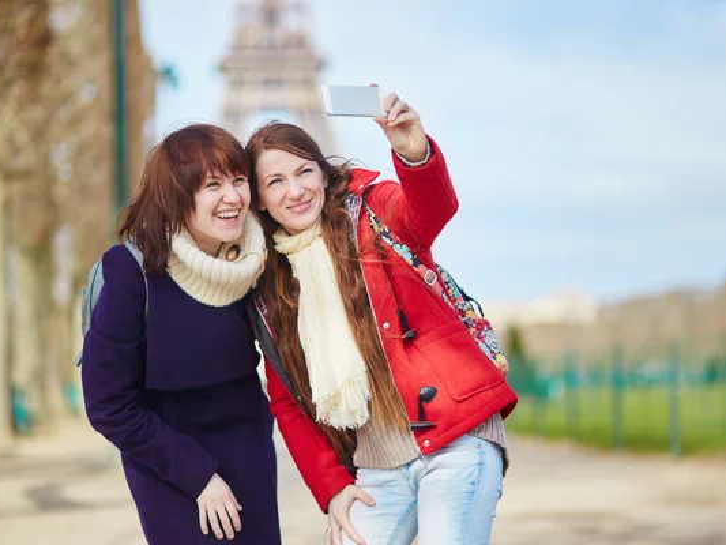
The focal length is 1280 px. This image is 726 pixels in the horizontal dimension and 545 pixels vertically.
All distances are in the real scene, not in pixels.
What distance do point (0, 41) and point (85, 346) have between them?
10.8 meters

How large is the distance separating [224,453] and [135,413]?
0.27 meters

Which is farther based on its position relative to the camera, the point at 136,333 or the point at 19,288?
the point at 19,288

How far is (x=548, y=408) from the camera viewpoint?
28172 mm

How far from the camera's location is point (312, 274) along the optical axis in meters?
3.28

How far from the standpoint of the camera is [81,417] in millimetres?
26203

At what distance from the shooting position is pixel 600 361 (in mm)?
26353

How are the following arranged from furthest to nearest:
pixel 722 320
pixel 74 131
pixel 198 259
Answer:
pixel 722 320
pixel 74 131
pixel 198 259

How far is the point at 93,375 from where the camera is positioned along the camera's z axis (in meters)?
3.22

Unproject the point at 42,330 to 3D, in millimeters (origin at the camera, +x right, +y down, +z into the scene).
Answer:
(-5277, 954, 21083)

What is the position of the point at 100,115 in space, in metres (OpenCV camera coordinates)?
(-4.31, -2.58, 20.98)

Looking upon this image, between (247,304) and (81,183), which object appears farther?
(81,183)

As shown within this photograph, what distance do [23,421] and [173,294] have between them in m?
16.9

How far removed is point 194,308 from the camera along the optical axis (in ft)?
10.7

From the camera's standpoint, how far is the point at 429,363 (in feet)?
10.6

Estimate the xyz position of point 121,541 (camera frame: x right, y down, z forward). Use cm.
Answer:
(-148, 165, 786)

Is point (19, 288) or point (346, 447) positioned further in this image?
point (19, 288)

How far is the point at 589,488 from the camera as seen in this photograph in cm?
1158

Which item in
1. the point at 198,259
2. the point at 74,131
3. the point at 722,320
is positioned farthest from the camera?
the point at 722,320

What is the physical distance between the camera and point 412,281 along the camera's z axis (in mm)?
3279

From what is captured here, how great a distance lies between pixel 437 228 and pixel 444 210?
2.2 inches

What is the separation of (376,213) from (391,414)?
1.75 feet

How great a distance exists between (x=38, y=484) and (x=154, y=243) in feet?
30.1
